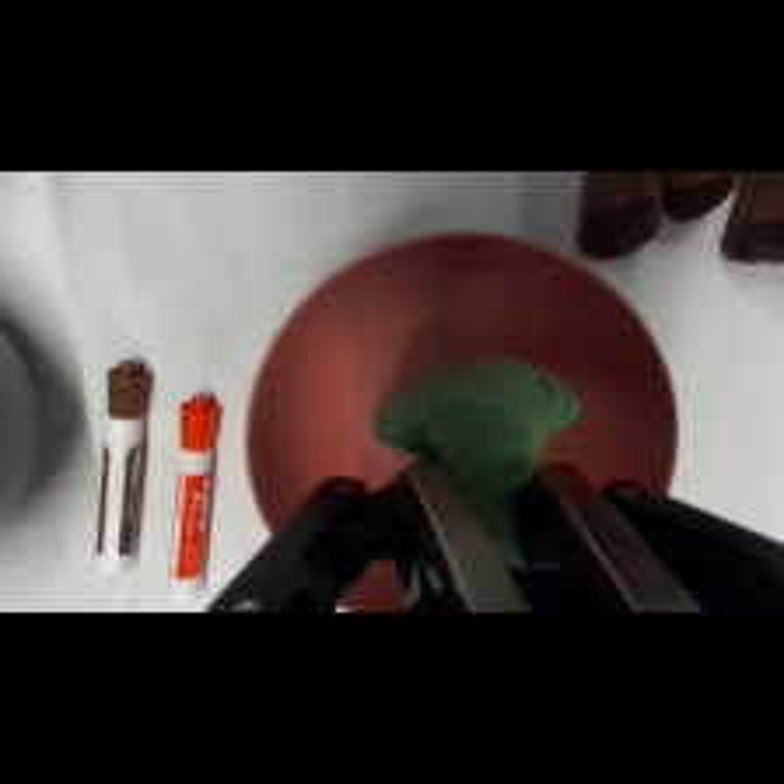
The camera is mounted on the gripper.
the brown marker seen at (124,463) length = 123 millimetres
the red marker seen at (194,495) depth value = 232 millimetres
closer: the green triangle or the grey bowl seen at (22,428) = The green triangle
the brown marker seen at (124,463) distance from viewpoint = 230 millimetres
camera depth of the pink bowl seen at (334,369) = 212 millimetres
